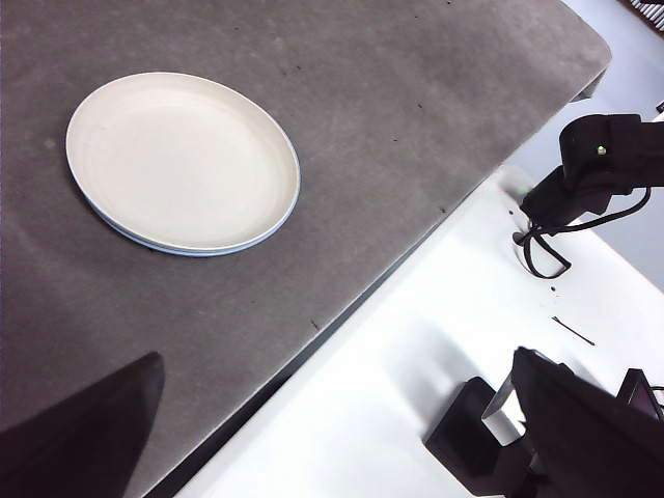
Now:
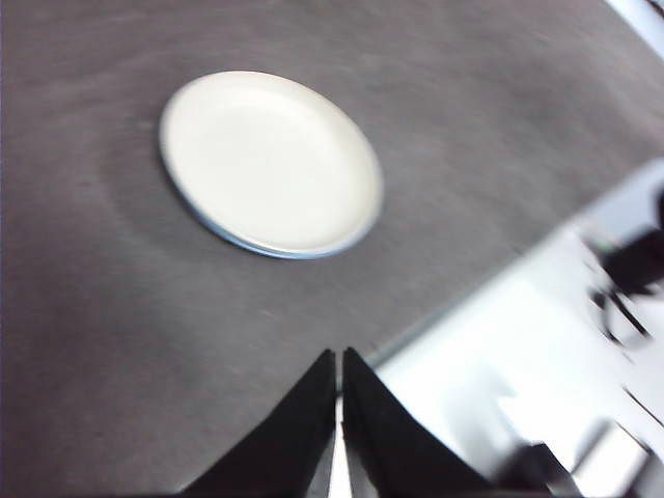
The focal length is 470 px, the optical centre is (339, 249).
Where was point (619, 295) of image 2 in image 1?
[542, 234]
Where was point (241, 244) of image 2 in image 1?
[165, 249]
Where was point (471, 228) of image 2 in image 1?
[396, 196]
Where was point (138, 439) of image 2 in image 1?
hidden
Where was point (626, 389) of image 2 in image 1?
[556, 319]
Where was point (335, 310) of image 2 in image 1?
[272, 297]
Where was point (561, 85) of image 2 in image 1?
[469, 42]
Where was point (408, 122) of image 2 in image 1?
[321, 101]
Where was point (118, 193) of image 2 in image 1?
[30, 218]
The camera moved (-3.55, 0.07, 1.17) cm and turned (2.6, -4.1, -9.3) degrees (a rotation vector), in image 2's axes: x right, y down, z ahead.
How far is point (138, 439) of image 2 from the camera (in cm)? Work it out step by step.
Match in image 1: hidden, so can't triangulate
Estimated depth ≈ 32.8 cm
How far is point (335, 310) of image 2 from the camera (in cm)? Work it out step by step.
Match in image 1: (272, 297)
Lens distortion: small
With the camera's turn undone = (272, 297) rotated by (-2.6, 4.1, 9.3) degrees = (297, 309)
Parallax in x = 297 - 335 = -38 px
Pixels from centre = 297 - 339 = -42 px
Depth = (focal length · move right - pixels from centre · move ahead) / parallax = (470 · (-3.55) - (-42) · 1.17) / (-38) = (-1668.5 - (-49.14)) / (-38) = -1619.36 / (-38) = 42.6 cm
